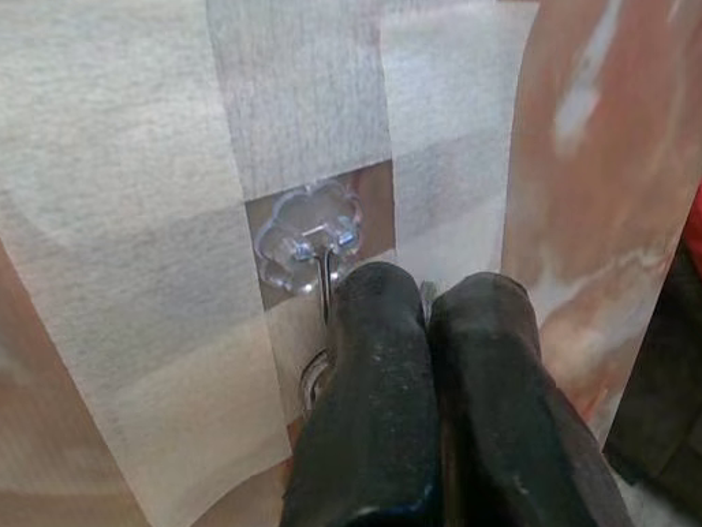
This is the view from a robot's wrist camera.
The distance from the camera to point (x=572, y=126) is 14.0 cm.
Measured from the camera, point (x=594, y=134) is 14.7 cm away.
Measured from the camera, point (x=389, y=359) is 7.4 cm away.
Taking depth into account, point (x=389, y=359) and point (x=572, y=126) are 9.7 cm apart.
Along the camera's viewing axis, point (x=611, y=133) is 15.0 cm out.
